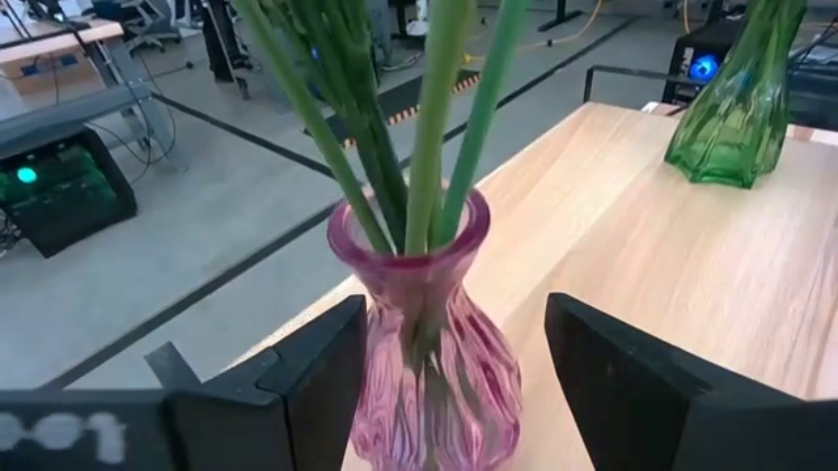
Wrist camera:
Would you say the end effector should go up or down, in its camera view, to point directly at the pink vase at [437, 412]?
Down.

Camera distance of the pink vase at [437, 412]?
11 centimetres.

